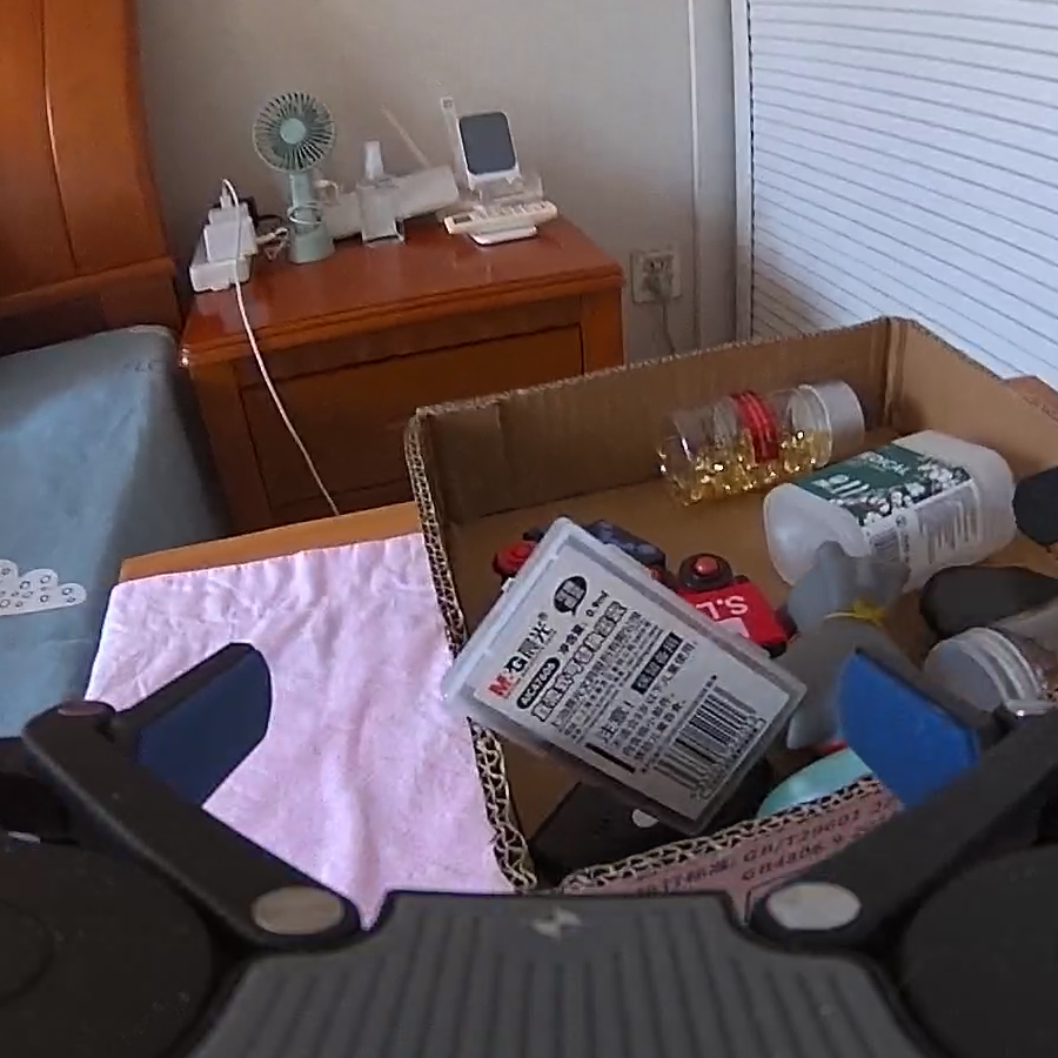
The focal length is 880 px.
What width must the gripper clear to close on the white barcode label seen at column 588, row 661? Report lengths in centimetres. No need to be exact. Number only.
5

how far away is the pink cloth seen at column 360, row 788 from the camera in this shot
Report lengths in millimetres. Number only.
287

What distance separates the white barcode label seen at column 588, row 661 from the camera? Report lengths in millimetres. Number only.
215

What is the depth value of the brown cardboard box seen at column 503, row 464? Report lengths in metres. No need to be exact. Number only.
0.40

